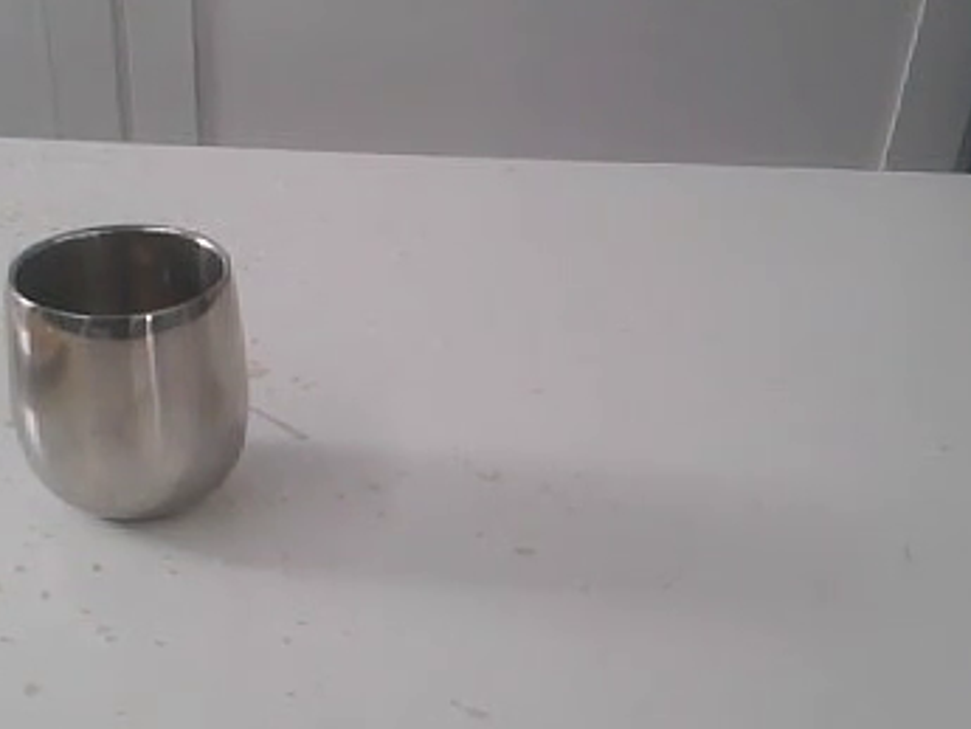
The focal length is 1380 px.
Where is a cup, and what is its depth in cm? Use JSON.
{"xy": [125, 367], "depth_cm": 41.6}
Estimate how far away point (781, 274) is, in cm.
61.3
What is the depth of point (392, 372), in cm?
54.5
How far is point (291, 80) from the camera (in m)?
1.034
